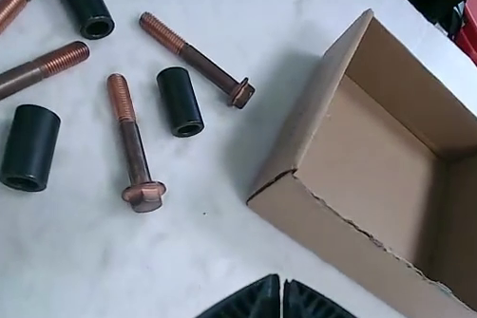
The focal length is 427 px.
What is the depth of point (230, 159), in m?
0.24
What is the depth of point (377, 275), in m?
0.26
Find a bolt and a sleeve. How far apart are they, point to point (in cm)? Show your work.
Bolt: at (134, 143), depth ≈ 20.7 cm
Sleeve: at (180, 101), depth ≈ 22.0 cm
Gap across the image ≈ 3.0 cm
Depth gap = 22.0 − 20.7 = 1.3 cm
Total distance = √(gap across the image² + depth gap²) = √(3.0² + 1.3²) = 3.3 cm
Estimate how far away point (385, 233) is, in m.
0.30
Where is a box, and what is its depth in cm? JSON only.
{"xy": [388, 179], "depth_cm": 31.4}
